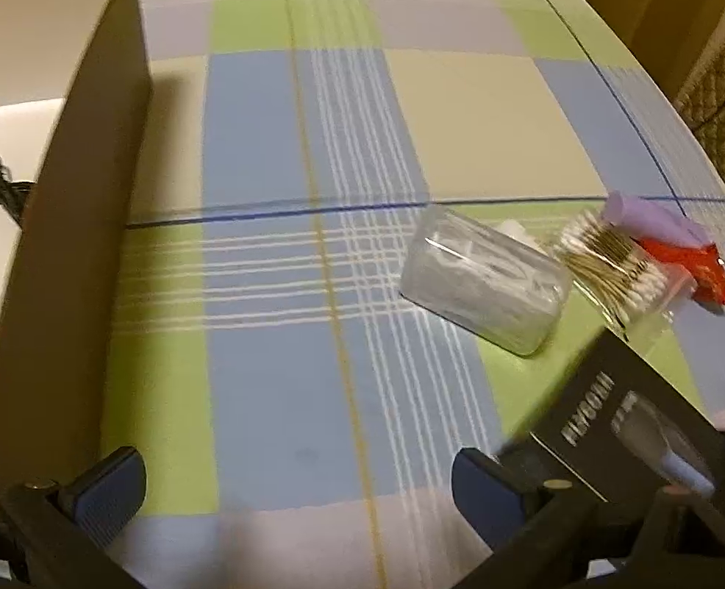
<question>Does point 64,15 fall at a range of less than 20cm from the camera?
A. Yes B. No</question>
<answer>B</answer>
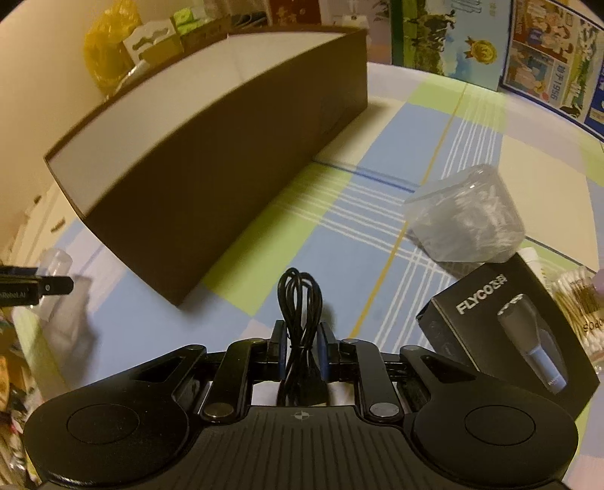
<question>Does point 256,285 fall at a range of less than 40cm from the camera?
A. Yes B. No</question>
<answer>A</answer>
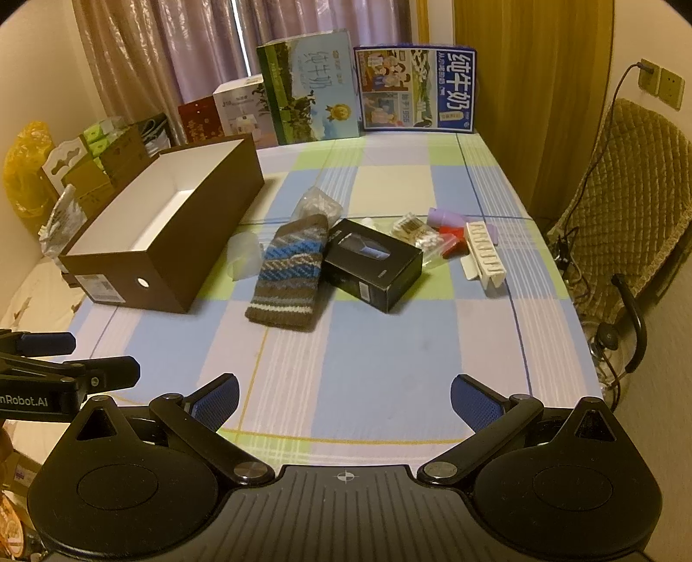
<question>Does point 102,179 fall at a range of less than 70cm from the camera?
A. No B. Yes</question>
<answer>A</answer>
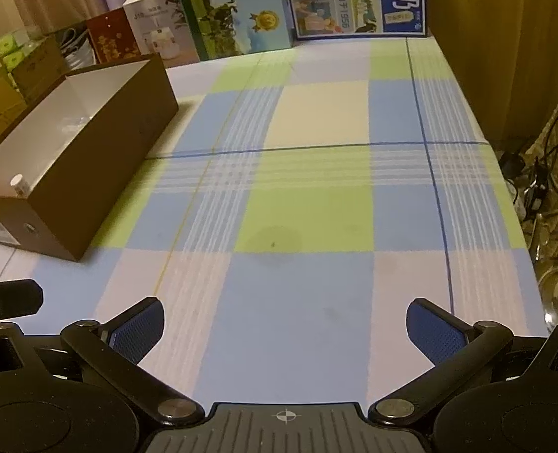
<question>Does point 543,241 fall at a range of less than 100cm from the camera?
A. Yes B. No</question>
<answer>A</answer>
